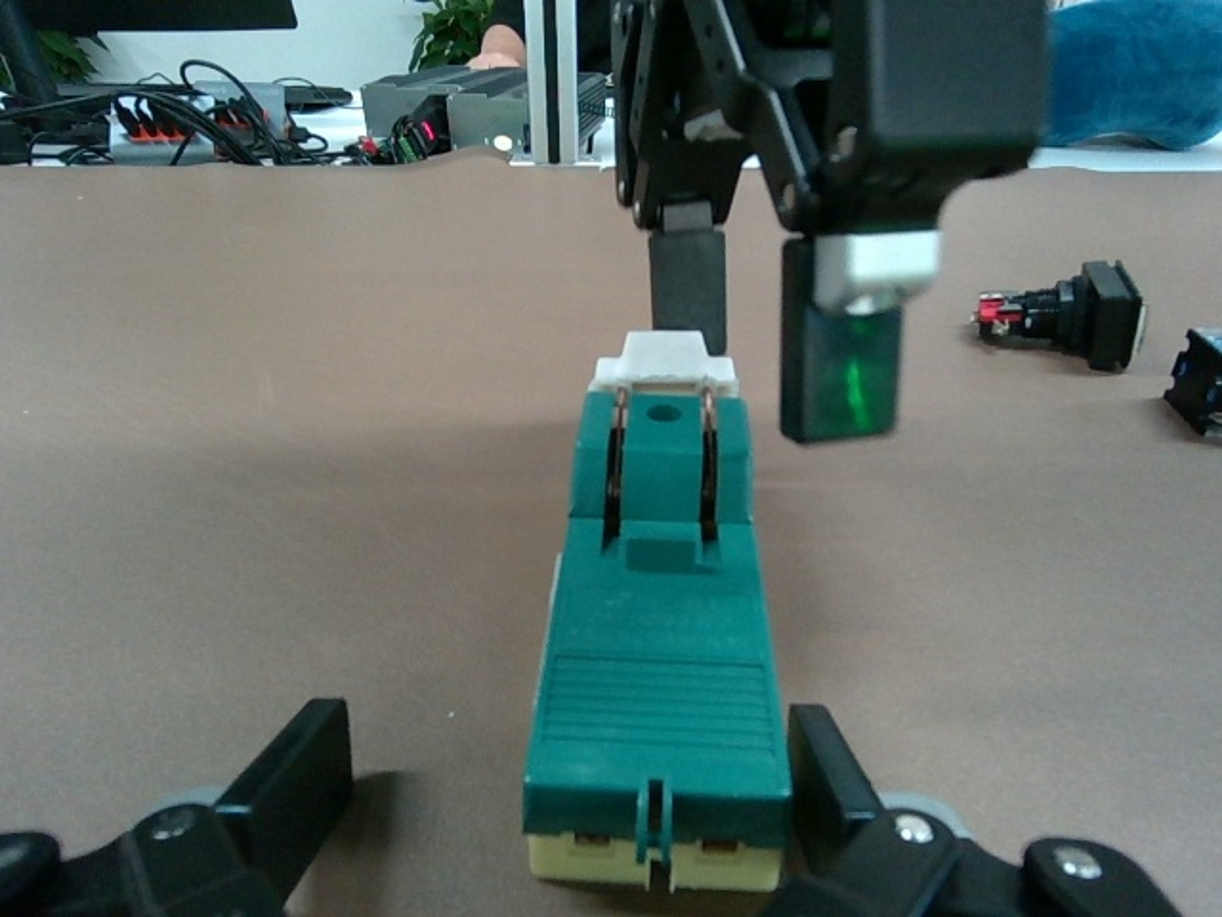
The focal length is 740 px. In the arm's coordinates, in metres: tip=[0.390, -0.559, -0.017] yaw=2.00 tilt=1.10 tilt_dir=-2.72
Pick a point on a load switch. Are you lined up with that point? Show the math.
Load switch: pixel (657, 650)
Going straight down, the gripper lands at: (570, 746)
Offset right in the picture ≈ 0.018 m
Offset up in the picture ≈ -0.007 m (measured in the arm's xy plane; from this camera angle, the point appears above the landing spot)
Picture right, in the arm's axes = (cos(yaw), sin(yaw)) = (cos(2.00), sin(2.00)) = (-0.416, 0.909)
Picture up, in the arm's axes = (-sin(yaw), cos(yaw)) = (-0.909, -0.416)
Move = offset right × picture right + offset up × picture up = 0.018 × (-0.416, 0.909) + (-0.007) × (-0.909, -0.416) = (-0.001, 0.019) m
New position = tip + move = (0.390, -0.559) + (-0.001, 0.019) = (0.389, -0.540) m
Length of the move = √((-0.001)² + 0.019²) = 0.019 m
Lined up (within 0.02 m)? 0.019 < 0.02, so yes
